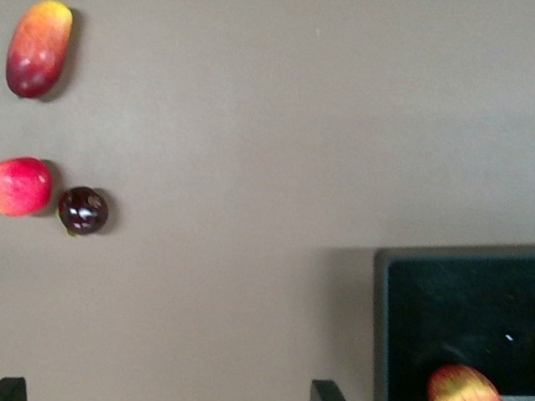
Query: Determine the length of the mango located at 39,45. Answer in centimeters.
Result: 11.6
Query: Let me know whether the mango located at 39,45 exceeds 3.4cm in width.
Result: yes
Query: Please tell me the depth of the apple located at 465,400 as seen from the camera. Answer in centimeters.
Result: 50.8
